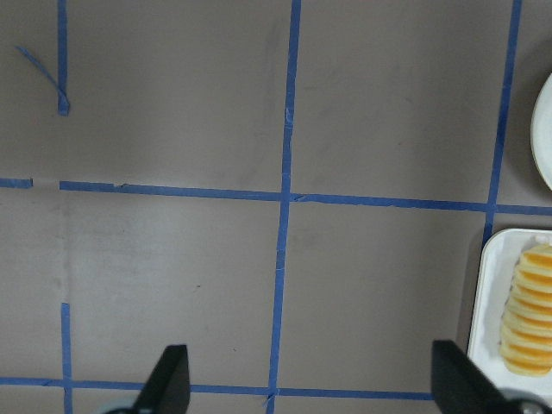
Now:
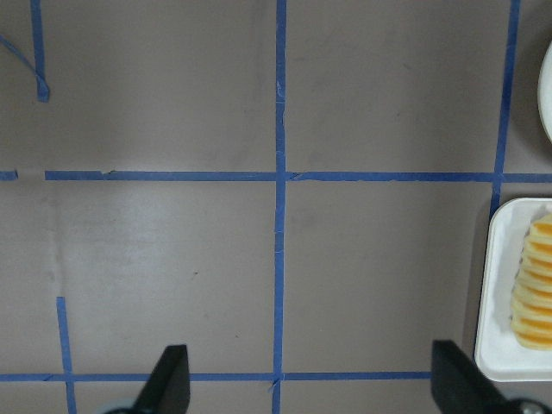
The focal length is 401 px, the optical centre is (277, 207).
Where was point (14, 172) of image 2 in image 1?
[29, 180]
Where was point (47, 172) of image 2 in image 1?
[61, 182]
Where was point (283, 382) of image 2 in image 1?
[277, 397]
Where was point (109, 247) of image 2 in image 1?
[116, 257]
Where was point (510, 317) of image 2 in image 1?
[499, 343]
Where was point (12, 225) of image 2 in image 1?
[24, 231]
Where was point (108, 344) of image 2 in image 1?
[108, 352]
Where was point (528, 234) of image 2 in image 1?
[518, 263]
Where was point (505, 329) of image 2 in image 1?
[494, 355]
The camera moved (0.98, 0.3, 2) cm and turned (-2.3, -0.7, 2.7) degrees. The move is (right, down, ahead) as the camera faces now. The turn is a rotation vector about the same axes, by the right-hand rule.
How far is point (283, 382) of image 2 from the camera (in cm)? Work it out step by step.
Match in image 1: (277, 397)
Lens distortion: small
With the camera's turn undone = (277, 397) rotated by (2.3, 0.7, -2.7) degrees = (290, 377)
Disparity in x = 290 - 283 = 7 px, too small to triangulate
Depth by eye ≈ 48.3 cm
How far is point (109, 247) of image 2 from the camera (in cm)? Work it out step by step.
Match in image 1: (116, 257)
Lens distortion: small
With the camera's turn undone = (116, 257) rotated by (2.3, 0.7, -2.7) degrees = (125, 248)
Disparity in x = 125 - 109 = 16 px
Pixels from centre = 125 - 277 = -152 px
Depth = (focal length * move right - pixels from centre * move ahead) / disparity = (401 * 0.98 - (-152) * 2) / 16 = (392.98 - (-304)) / 16 = 696.98 / 16 = 43.6 cm
